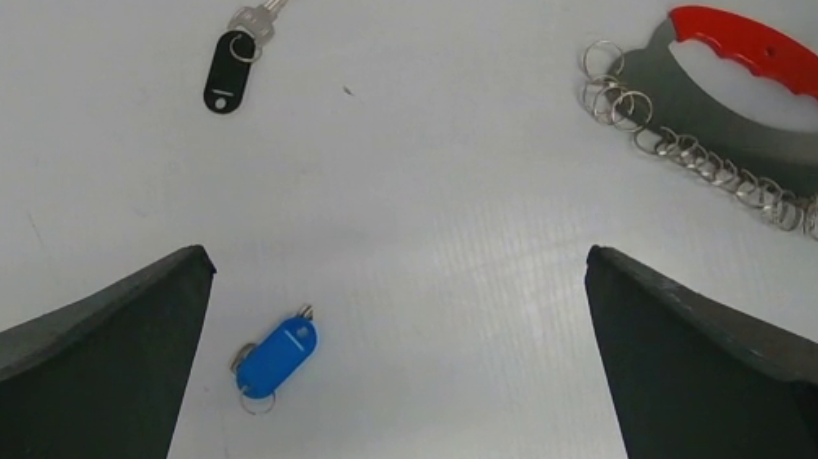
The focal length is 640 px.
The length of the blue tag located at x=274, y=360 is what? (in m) Approximately 0.049 m.
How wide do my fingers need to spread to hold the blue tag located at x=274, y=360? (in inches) roughly 0.8 in
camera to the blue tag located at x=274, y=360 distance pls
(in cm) Somewhere near 32.2 cm.
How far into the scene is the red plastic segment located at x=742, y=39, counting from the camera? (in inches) I'd estimate 14.2 in.
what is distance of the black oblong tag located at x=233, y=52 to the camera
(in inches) It's about 13.8 in away.
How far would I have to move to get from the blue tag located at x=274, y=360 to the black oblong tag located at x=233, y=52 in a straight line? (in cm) Just about 16.6 cm.
